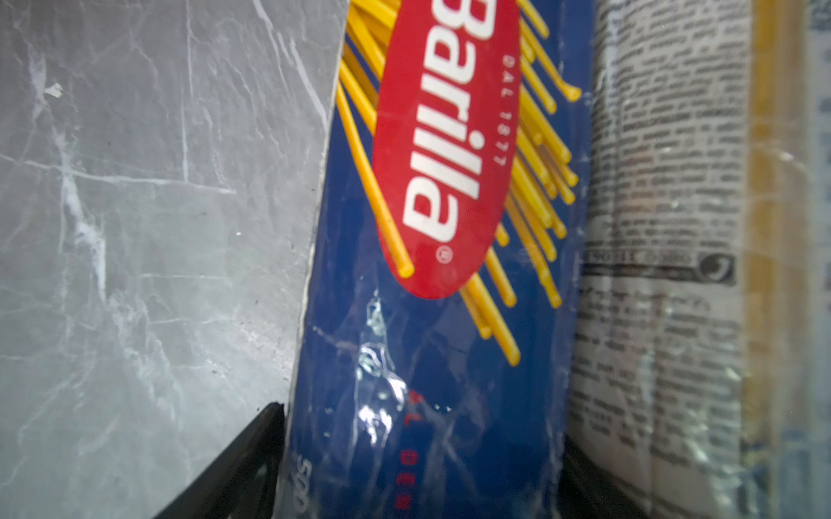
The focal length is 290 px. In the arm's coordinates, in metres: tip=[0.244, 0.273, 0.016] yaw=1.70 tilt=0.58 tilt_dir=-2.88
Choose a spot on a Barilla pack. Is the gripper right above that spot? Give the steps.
Barilla pack: pixel (428, 418)
Where the gripper would land: (402, 417)
Error right in the picture ≈ 0.009 m
Error up in the picture ≈ 0.015 m
Picture right, in the arm's axes = (cos(yaw), sin(yaw)) = (cos(1.70), sin(1.70)) = (-0.129, 0.992)
Picture up, in the arm's axes = (-sin(yaw), cos(yaw)) = (-0.992, -0.129)
Move = error right × picture right + error up × picture up = 0.009 × (-0.129, 0.992) + 0.015 × (-0.992, -0.129) = (-0.016, 0.007) m
Goal = tip + move = (0.244, 0.273) + (-0.016, 0.007) = (0.228, 0.280) m
Distance to move = √((-0.016)² + 0.007²) = 0.017 m
Lined up (within 0.02 m)? 0.017 < 0.02, so yes
